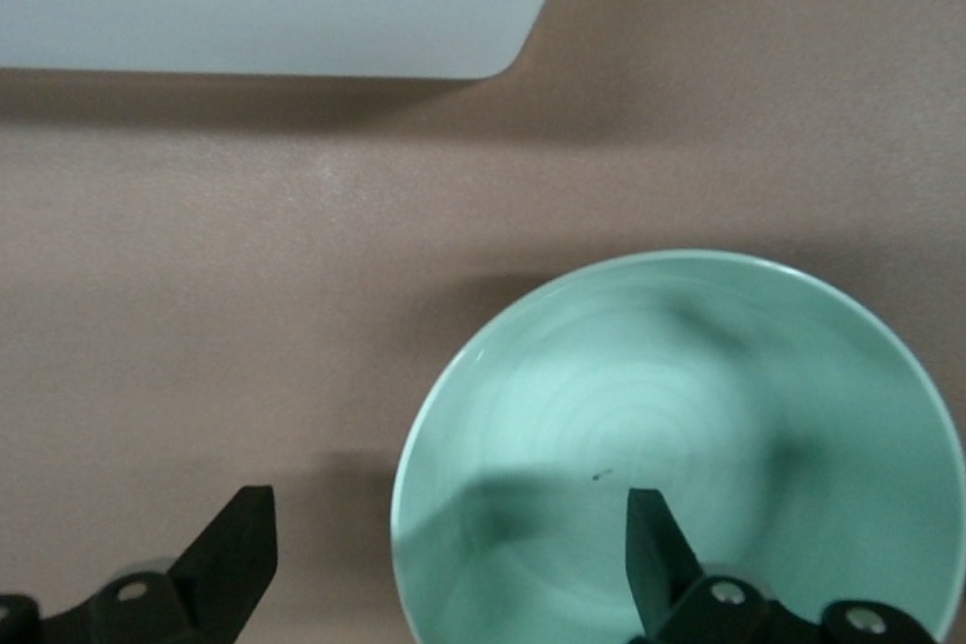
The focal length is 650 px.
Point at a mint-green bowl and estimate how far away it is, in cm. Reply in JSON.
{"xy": [721, 381], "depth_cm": 17.4}
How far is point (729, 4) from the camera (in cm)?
16.7
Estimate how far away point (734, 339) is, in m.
0.168
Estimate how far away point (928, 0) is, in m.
0.166
